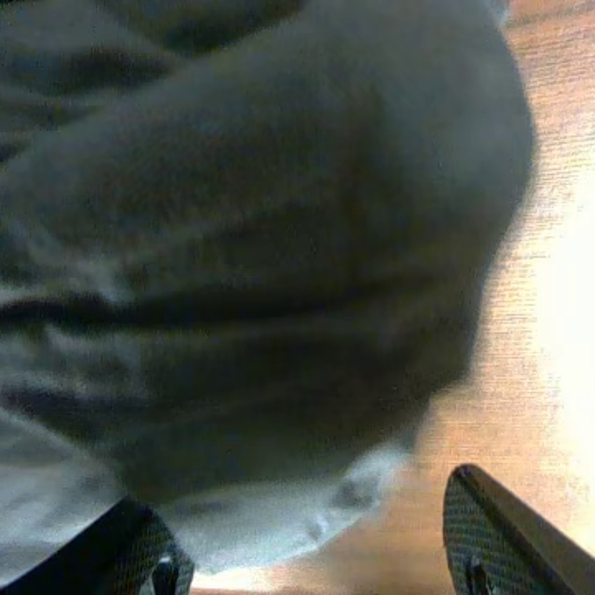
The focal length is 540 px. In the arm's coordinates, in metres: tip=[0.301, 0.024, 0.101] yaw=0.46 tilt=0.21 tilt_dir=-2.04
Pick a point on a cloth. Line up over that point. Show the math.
Cloth: at (157, 204)
Where the gripper would land: (372, 252)
Error right in the image ~ -0.061 m
Error up in the image ~ 0.020 m
Image right, in the arm's axes = (cos(yaw), sin(yaw)) = (cos(0.46), sin(0.46)) = (0.896, 0.444)
Image up, in the arm's axes = (-sin(yaw), cos(yaw)) = (-0.444, 0.896)
Move = error right * image right + error up * image up = -0.061 * (0.896, 0.444) + 0.020 * (-0.444, 0.896) = (-0.064, -0.009) m
Goal = tip + move = (0.301, 0.024) + (-0.064, -0.009) = (0.237, 0.015) m
Length of the move = sqrt((-0.064)**2 + (-0.009)**2) = 0.065 m
Lined up to begin with (within 0.02 m)? 0.065 >= 0.02, so no
